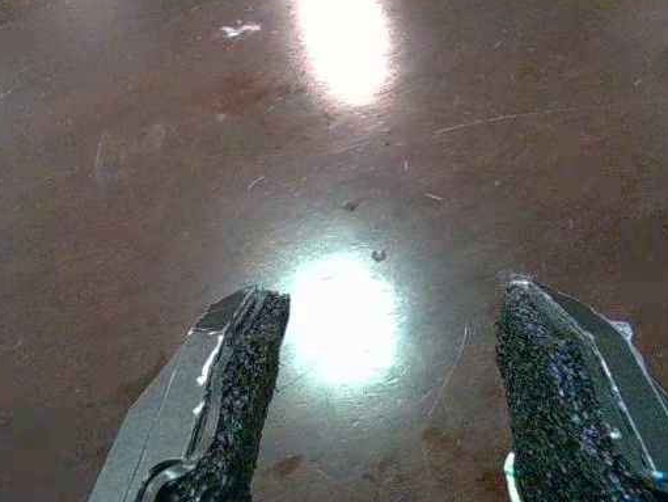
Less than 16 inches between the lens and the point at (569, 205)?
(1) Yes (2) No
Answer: 1
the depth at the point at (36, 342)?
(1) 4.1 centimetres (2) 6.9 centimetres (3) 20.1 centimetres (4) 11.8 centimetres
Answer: 3
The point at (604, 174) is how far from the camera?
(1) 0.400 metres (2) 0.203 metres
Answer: 2
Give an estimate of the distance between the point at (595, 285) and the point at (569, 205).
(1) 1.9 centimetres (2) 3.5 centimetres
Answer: 2
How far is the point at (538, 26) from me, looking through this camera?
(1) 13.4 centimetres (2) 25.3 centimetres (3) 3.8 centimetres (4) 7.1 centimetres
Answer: 2
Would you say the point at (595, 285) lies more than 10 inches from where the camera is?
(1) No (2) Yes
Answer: 1
